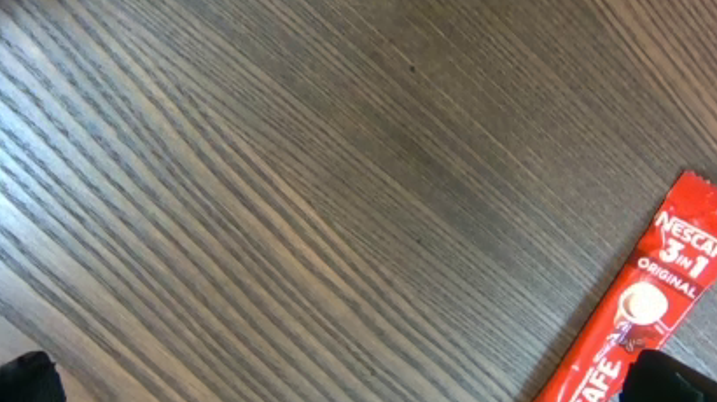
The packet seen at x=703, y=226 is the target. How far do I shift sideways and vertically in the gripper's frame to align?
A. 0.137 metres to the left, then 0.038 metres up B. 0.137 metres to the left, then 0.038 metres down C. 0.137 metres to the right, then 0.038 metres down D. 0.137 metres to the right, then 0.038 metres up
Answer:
C. 0.137 metres to the right, then 0.038 metres down
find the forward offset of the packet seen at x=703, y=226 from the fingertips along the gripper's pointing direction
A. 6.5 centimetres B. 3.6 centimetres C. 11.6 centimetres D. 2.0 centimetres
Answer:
C. 11.6 centimetres
